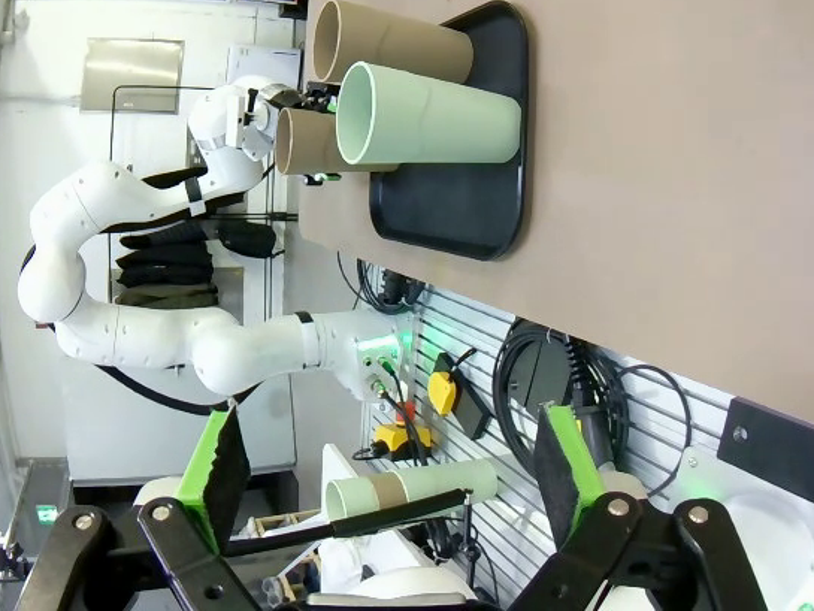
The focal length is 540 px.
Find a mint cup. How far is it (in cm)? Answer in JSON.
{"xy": [398, 117], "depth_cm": 41.9}
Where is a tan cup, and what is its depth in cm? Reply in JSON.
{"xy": [351, 32], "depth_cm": 48.1}
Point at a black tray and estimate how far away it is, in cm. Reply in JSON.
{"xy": [460, 208], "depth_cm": 58.9}
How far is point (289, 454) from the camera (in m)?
4.591
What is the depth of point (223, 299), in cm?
432.4
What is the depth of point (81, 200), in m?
0.798
